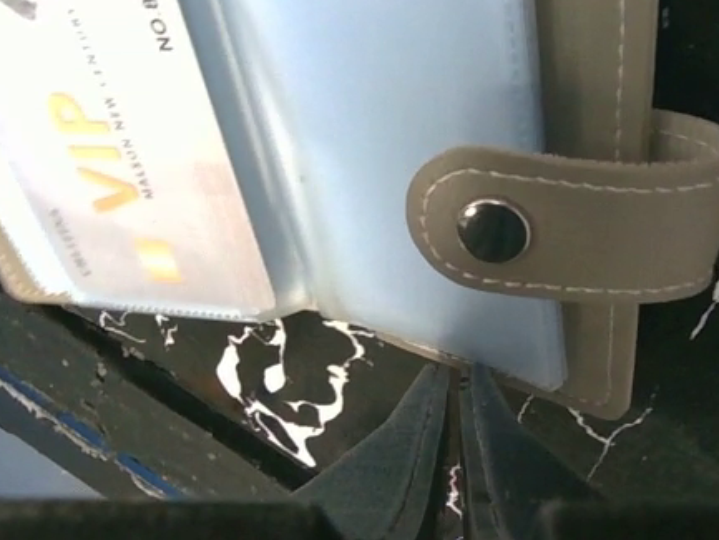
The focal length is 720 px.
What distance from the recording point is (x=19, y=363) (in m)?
0.322

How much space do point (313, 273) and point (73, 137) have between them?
53 mm

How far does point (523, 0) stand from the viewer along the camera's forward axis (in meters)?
0.097

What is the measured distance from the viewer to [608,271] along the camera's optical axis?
9.8cm

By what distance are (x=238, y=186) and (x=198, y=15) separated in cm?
3.2

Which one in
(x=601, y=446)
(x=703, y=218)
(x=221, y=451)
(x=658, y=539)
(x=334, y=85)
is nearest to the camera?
(x=658, y=539)

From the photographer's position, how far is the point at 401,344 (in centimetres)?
16.4

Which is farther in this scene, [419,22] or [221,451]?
[221,451]

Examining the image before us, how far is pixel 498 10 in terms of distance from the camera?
0.325ft

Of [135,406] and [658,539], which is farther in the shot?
[135,406]

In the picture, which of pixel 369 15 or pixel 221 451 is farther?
pixel 221 451

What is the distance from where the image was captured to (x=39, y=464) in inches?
15.53

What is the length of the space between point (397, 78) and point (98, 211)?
77 millimetres

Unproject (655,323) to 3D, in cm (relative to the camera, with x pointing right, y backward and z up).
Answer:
(5.4, -12.5, -1.0)

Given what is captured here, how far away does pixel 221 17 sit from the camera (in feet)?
0.407

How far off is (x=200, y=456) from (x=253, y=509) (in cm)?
25.6

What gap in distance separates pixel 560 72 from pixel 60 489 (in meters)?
0.382

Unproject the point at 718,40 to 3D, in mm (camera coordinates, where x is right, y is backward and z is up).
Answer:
(48, -91, 31)

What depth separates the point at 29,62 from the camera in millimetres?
140

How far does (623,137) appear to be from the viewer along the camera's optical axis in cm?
10.3

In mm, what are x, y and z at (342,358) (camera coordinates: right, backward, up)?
(-3, -185, -22)

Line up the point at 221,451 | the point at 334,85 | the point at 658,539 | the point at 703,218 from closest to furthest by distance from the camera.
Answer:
the point at 658,539
the point at 703,218
the point at 334,85
the point at 221,451

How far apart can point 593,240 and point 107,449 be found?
0.911 feet
